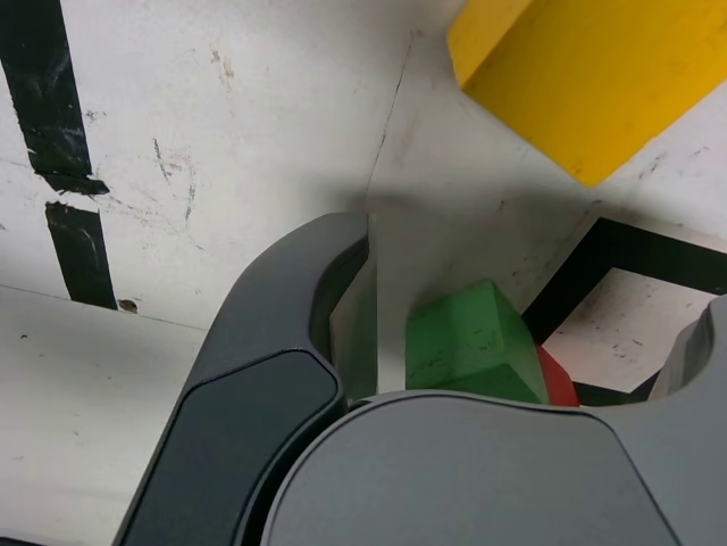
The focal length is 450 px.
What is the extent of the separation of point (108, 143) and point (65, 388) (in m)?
0.17

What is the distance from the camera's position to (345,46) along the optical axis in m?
0.12

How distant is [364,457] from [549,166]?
117 mm

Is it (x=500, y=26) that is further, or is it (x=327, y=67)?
(x=327, y=67)

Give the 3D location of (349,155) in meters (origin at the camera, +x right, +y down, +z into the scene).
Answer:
(-0.003, -0.037, 0.140)

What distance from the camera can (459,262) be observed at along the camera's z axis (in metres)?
0.17

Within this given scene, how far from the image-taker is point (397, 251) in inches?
6.59

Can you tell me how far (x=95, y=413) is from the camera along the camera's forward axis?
26.7cm

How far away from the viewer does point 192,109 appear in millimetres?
132

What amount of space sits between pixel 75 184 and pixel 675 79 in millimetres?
173

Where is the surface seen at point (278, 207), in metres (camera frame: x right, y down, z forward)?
(-0.029, -0.023, 0.156)

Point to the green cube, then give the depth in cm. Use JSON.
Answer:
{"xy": [471, 347], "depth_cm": 15.3}

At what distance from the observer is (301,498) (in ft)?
0.18

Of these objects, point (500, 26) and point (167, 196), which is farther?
point (167, 196)

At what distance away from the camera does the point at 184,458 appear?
0.06 metres

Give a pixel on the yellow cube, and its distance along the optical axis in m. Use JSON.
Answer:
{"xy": [596, 74], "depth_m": 0.084}

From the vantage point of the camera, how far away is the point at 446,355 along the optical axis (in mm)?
158

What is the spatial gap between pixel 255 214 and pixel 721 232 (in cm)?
16.5

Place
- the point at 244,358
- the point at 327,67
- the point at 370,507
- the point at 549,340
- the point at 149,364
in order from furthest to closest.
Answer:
the point at 149,364 → the point at 549,340 → the point at 327,67 → the point at 244,358 → the point at 370,507
